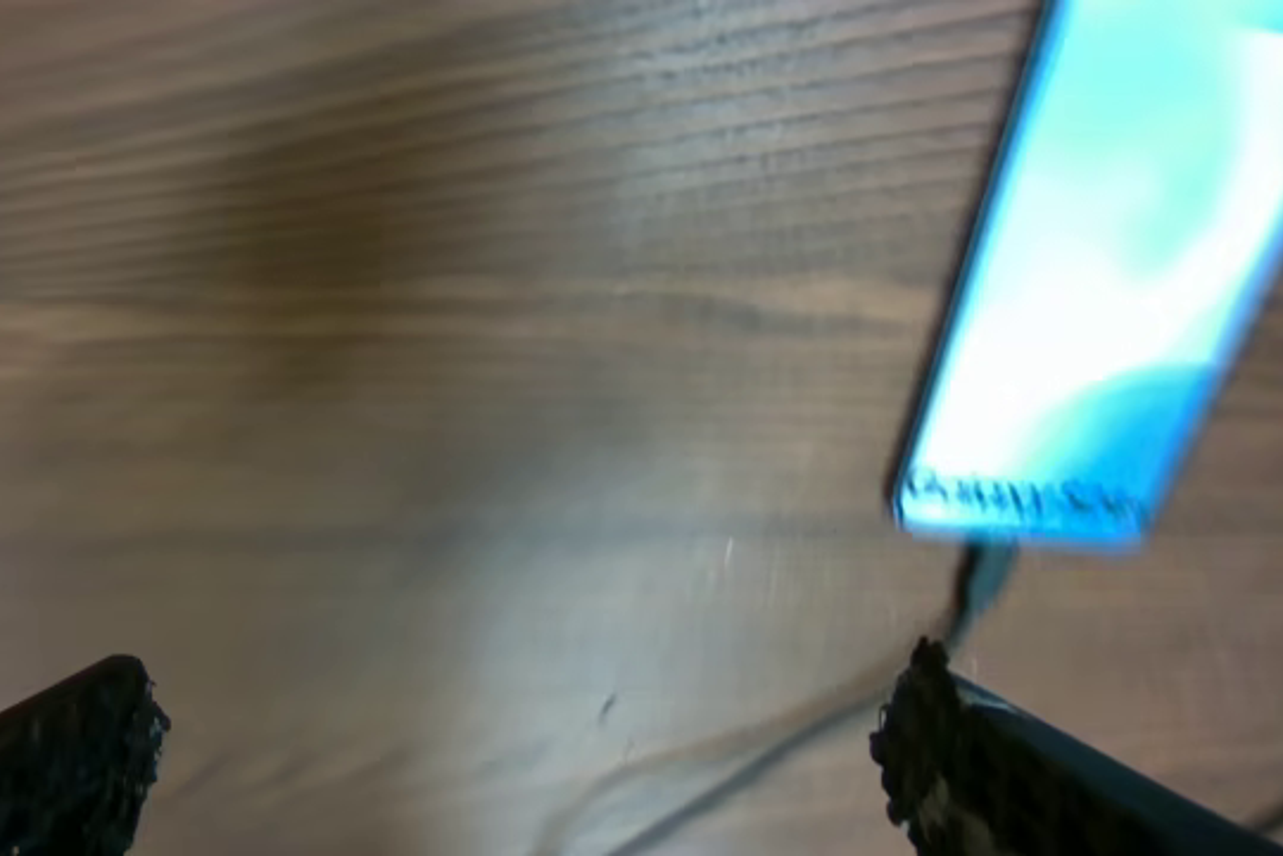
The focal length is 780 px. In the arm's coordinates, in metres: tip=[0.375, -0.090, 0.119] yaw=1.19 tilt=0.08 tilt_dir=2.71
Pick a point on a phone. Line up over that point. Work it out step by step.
Phone: at (1132, 234)
Spot straight below the gripper: (530, 378)
Error right in the picture ≈ 0.151 m
Error up in the picture ≈ 0.043 m
Picture right, in the arm's axes = (cos(yaw), sin(yaw)) = (cos(1.19), sin(1.19)) = (0.372, 0.928)
Picture up, in the arm's axes = (-sin(yaw), cos(yaw)) = (-0.928, 0.372)
Move = error right × picture right + error up × picture up = 0.151 × (0.372, 0.928) + 0.043 × (-0.928, 0.372) = (0.016, 0.156) m
New position = tip + move = (0.375, -0.090) + (0.016, 0.156) = (0.391, 0.066) m
Distance to move = √(0.016² + 0.156²) = 0.157 m
Lined up to begin with (within 0.02 m)? 0.157 ≥ 0.02, so no
